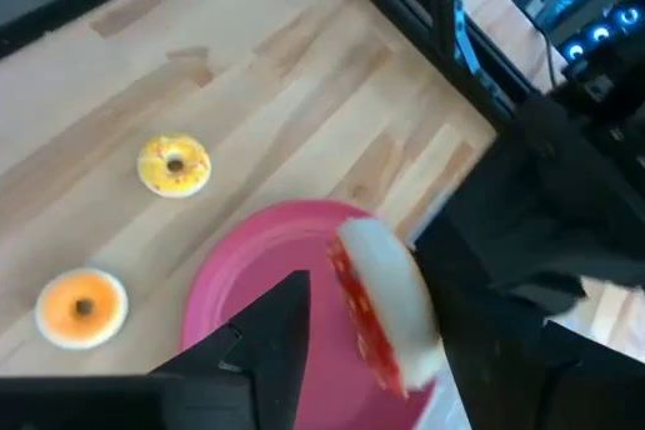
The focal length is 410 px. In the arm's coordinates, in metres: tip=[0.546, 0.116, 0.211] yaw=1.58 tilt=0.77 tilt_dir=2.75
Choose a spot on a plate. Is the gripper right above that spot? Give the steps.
Plate: at (351, 418)
Where the gripper would land: (380, 292)
Offset right in the picture ≈ 0.077 m, after correcting for the viewing angle (in raw pixels, the point is left of the landing spot)
Offset up in the picture ≈ -0.055 m
Picture right, in the arm's axes = (cos(yaw), sin(yaw)) = (cos(1.58), sin(1.58)) = (-0.009, 1.000)
Picture up, in the arm's axes = (-sin(yaw), cos(yaw)) = (-1.000, -0.009)
Move = offset right × picture right + offset up × picture up = 0.077 × (-0.009, 1.000) + (-0.055) × (-1.000, -0.009) = (0.054, 0.077) m
New position = tip + move = (0.546, 0.116) + (0.054, 0.077) = (0.600, 0.193) m
Length of the move = √(0.054² + 0.077²) = 0.094 m
Lined up (within 0.02 m)? 0.094 ≥ 0.02, so no
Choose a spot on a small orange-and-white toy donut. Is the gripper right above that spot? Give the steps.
Small orange-and-white toy donut: at (174, 166)
Where the gripper would land: (380, 292)
Offset right in the picture ≈ -0.067 m
Offset up in the picture ≈ 0.118 m
Picture right, in the arm's axes = (cos(yaw), sin(yaw)) = (cos(1.58), sin(1.58)) = (-0.009, 1.000)
Picture up, in the arm's axes = (-sin(yaw), cos(yaw)) = (-1.000, -0.009)
Move = offset right × picture right + offset up × picture up = -0.067 × (-0.009, 1.000) + 0.118 × (-1.000, -0.009) = (-0.117, -0.068) m
New position = tip + move = (0.546, 0.116) + (-0.117, -0.068) = (0.429, 0.048) m
Length of the move = √((-0.117)² + (-0.068)²) = 0.135 m
Lined up (within 0.02 m)? 0.135 ≥ 0.02, so no
